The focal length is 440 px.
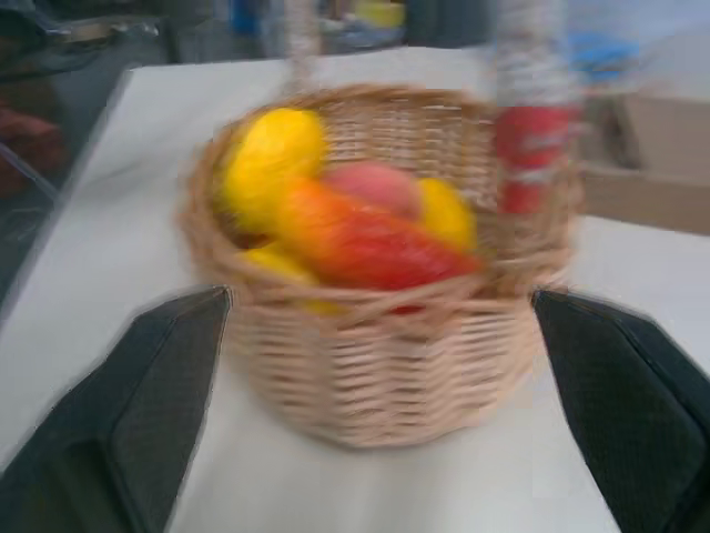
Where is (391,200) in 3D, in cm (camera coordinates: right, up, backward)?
(2.3, 3.6, -24.4)

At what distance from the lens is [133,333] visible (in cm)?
7.0

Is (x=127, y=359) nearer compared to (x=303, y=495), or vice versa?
(x=127, y=359)

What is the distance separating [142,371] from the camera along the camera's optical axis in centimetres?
6.3

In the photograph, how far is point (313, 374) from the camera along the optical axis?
175mm

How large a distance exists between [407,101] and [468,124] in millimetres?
45

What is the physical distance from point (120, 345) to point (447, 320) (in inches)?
4.38

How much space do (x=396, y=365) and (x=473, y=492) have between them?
0.08 metres

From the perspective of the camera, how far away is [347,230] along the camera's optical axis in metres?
0.19

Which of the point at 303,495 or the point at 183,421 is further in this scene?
the point at 303,495

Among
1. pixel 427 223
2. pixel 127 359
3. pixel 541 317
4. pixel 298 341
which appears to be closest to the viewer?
pixel 127 359

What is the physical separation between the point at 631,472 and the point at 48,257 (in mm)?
380

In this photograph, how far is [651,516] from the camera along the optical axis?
65 millimetres

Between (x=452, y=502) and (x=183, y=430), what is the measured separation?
0.530ft

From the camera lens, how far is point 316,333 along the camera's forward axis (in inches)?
6.22

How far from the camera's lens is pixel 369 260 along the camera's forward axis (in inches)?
7.17

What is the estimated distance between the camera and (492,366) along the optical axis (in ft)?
0.61

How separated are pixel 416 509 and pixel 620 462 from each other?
144 mm

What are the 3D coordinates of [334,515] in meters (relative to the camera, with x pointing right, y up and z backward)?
(-0.006, -0.111, -0.191)

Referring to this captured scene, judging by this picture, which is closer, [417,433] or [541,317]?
[541,317]

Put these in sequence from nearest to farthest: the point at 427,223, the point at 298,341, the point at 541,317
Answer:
1. the point at 541,317
2. the point at 298,341
3. the point at 427,223

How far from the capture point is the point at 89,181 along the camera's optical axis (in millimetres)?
413

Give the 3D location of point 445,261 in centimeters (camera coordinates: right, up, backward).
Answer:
(3.9, 0.1, -17.6)
